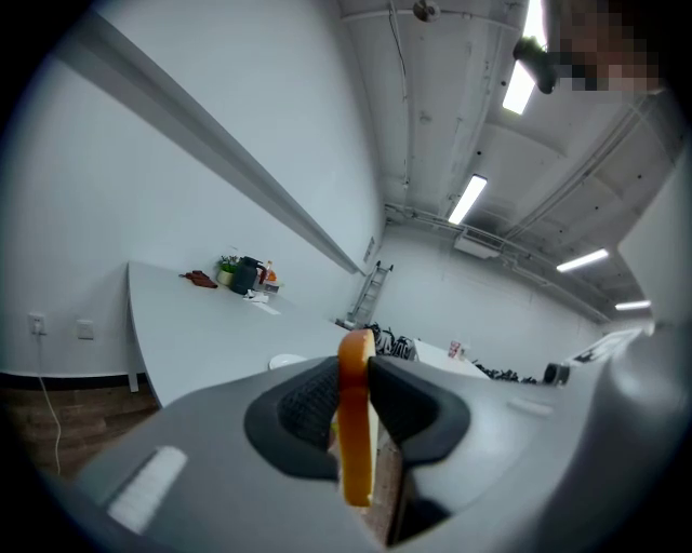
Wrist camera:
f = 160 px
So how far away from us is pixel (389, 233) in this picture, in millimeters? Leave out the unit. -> 4023
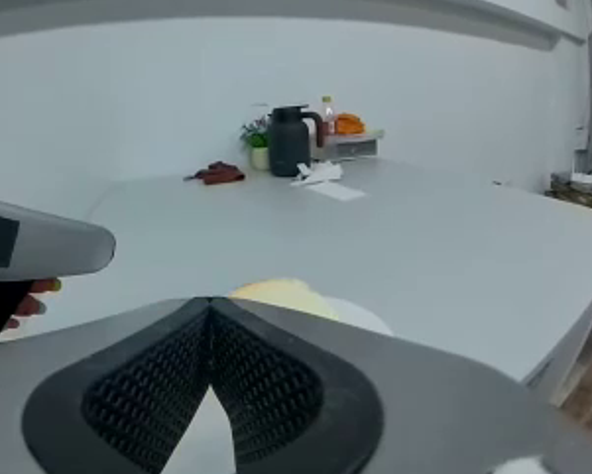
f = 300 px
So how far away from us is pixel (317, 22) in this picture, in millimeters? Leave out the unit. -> 993
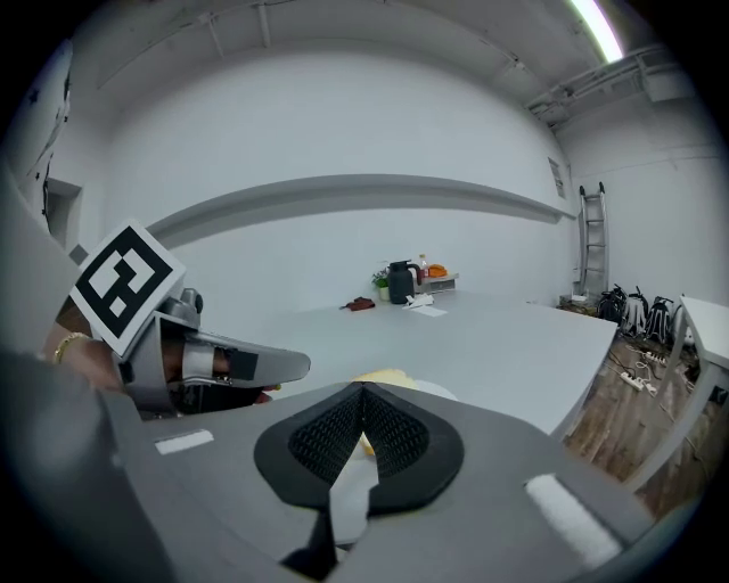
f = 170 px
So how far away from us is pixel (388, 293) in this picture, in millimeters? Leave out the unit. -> 927
